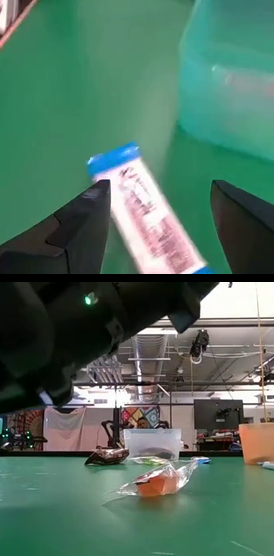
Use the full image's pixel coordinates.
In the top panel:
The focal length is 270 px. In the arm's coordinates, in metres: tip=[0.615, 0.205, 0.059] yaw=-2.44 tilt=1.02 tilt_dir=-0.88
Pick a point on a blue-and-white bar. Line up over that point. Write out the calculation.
Blue-and-white bar: at (147, 218)
Spot straight below the gripper: (161, 230)
Offset right in the image ≈ -0.007 m
Offset up in the image ≈ 0.006 m
Image right, in the arm's axes = (cos(yaw), sin(yaw)) = (cos(-2.44), sin(-2.44)) = (-0.764, -0.645)
Image up, in the arm's axes = (-sin(yaw), cos(yaw)) = (0.645, -0.764)
Move = offset right · image right + offset up · image up = -0.007 · (-0.764, -0.645) + 0.006 · (0.645, -0.764) = (0.009, 0.000) m
Goal = tip + move = (0.615, 0.205) + (0.009, 0.000) = (0.624, 0.205) m
Distance to move = √(0.009² + 0.000²) = 0.009 m
Lined up to begin with (within 0.02 m)? 0.009 < 0.02, so yes
